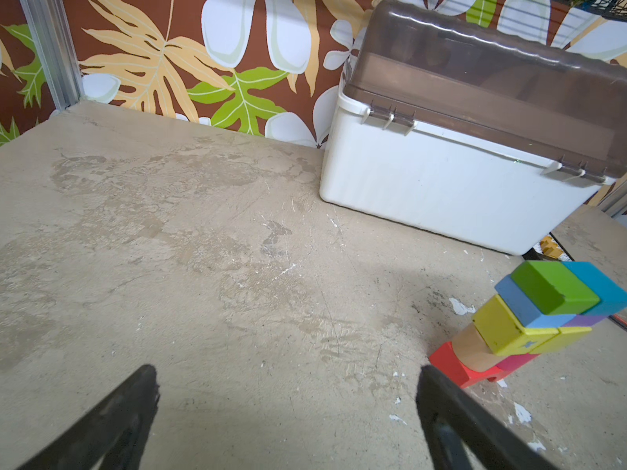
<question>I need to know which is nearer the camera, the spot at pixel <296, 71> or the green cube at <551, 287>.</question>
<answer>The green cube at <551, 287></answer>
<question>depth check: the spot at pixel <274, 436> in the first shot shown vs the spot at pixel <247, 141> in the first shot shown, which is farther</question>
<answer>The spot at pixel <247, 141> in the first shot shown</answer>
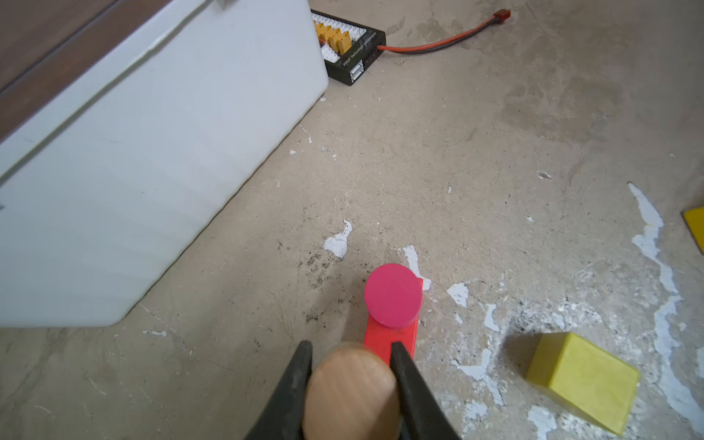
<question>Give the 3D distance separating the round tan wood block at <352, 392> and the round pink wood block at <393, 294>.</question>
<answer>57 millimeters</answer>
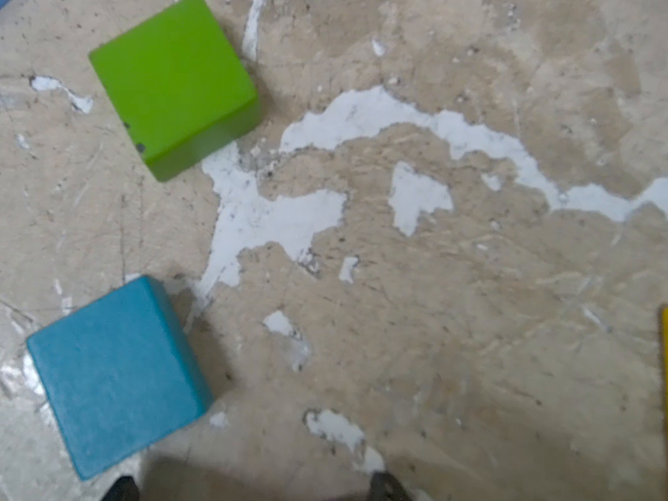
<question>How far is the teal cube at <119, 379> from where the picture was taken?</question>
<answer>83 millimeters</answer>
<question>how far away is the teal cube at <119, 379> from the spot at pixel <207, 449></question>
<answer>28 millimeters</answer>
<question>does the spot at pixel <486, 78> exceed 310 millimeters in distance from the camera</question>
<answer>No</answer>
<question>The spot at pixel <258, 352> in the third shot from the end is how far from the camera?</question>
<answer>212 millimeters</answer>
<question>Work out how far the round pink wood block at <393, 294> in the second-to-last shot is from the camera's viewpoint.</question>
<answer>125 millimeters</answer>
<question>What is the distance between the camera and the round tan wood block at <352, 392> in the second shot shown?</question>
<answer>74 millimeters</answer>
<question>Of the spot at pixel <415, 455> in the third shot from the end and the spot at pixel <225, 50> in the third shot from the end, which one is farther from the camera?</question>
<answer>The spot at pixel <225, 50> in the third shot from the end</answer>
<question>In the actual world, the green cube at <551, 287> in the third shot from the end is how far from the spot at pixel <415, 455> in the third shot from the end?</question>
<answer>138 millimeters</answer>
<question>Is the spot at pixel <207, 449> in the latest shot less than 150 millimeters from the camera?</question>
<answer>Yes</answer>
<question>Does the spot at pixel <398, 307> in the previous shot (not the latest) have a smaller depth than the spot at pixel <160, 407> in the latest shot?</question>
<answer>No</answer>
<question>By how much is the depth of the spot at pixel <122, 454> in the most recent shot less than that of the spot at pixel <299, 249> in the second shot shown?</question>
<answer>133 millimeters</answer>
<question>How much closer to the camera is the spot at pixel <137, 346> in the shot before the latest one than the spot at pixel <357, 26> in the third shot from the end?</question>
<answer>230 millimeters</answer>
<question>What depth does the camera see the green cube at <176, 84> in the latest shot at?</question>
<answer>94 millimeters</answer>
